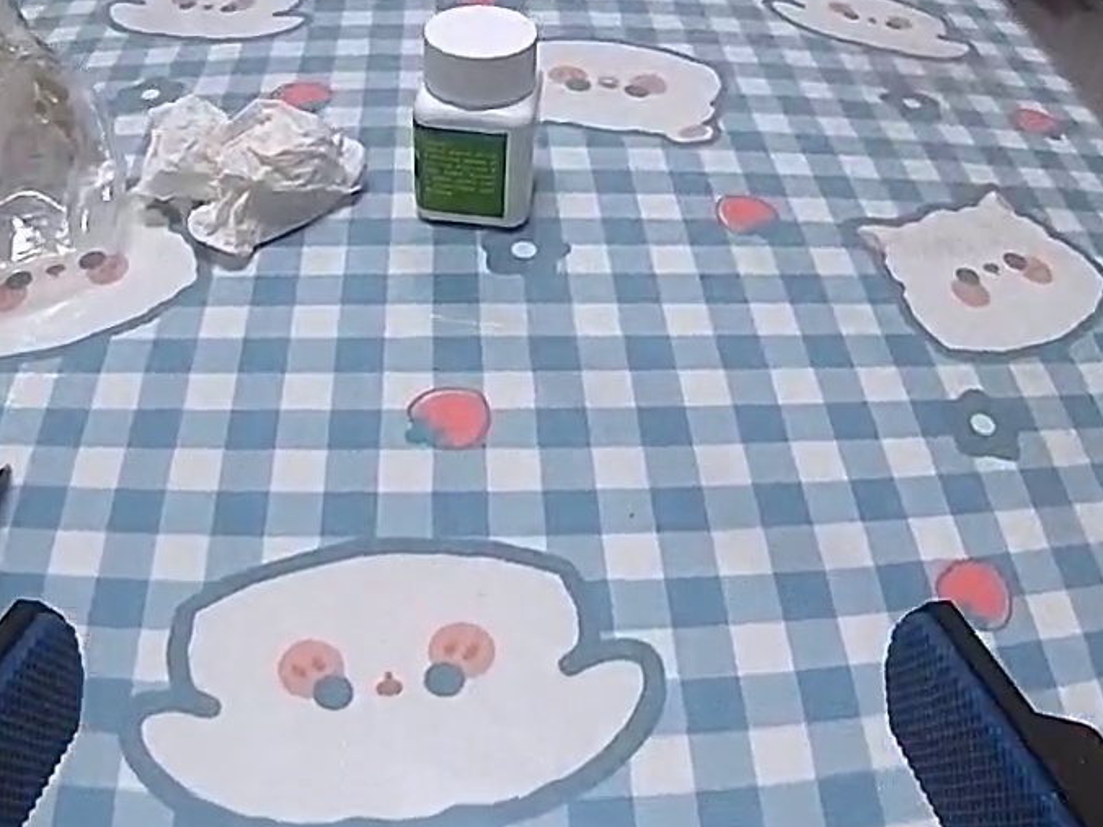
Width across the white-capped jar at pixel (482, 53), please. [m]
about 0.040 m

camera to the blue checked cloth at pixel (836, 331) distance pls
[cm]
about 32.2 cm

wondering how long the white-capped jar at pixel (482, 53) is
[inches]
about 2.9 in

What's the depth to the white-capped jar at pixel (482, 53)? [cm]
about 30.9 cm

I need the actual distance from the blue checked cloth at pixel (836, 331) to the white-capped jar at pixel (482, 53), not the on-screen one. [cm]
about 14.7 cm

